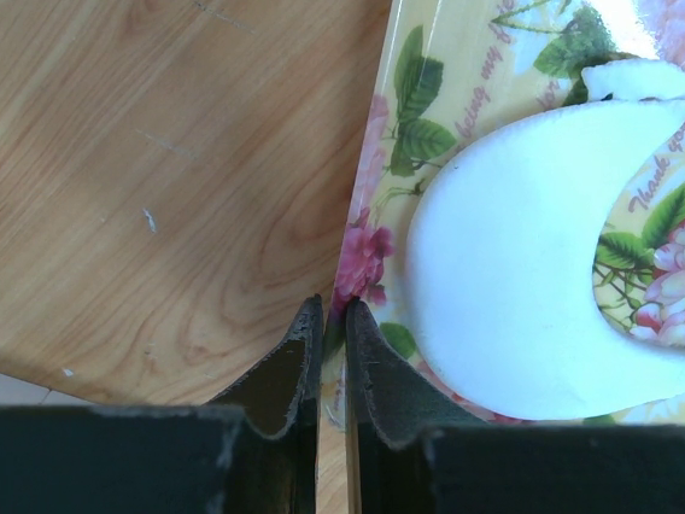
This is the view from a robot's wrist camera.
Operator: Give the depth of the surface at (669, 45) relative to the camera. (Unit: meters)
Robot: 0.12
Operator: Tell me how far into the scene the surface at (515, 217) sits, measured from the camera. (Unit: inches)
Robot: 5
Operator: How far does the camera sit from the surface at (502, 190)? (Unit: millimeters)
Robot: 130
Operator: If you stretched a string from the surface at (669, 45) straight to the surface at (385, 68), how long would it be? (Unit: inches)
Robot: 3
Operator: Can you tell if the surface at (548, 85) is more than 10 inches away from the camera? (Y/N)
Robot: N
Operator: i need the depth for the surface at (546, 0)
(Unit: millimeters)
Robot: 116
